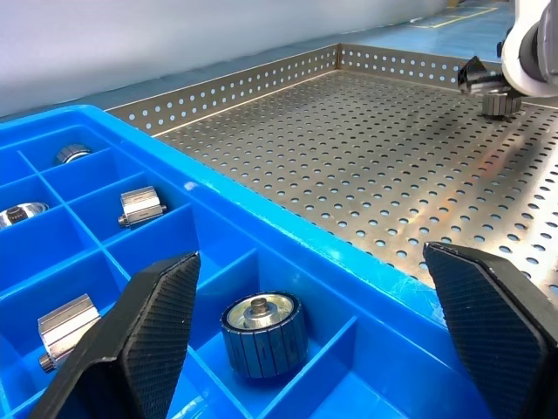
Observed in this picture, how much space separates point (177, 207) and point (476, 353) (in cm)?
17.5

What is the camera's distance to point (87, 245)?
204 mm

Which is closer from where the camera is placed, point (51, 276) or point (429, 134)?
point (51, 276)

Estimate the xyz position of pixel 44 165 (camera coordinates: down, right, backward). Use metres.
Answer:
(-0.038, -0.188, -0.274)

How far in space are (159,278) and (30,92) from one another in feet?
1.748

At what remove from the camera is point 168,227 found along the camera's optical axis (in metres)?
0.192

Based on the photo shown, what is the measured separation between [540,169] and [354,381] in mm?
287

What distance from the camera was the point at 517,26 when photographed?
322 millimetres

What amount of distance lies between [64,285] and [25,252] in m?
0.056

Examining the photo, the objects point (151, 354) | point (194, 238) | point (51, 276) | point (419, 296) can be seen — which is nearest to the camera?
point (151, 354)

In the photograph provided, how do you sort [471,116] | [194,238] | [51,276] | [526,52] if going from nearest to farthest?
1. [51,276]
2. [194,238]
3. [526,52]
4. [471,116]

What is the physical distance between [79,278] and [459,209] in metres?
0.262

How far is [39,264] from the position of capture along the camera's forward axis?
0.678 ft

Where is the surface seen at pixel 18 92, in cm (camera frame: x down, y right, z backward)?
(-16.2, -35.2, -46.1)

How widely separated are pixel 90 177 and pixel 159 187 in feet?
0.241

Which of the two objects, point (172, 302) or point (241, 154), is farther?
point (241, 154)

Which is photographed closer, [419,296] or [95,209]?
[419,296]

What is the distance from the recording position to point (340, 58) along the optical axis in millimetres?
611

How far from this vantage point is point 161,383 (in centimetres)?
7.3

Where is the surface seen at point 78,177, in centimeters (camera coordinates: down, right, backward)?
(-2.5, -14.5, -24.8)

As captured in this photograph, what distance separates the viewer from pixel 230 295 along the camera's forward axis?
16.2cm

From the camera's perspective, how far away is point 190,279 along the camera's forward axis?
96mm

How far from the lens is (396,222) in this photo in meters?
0.258
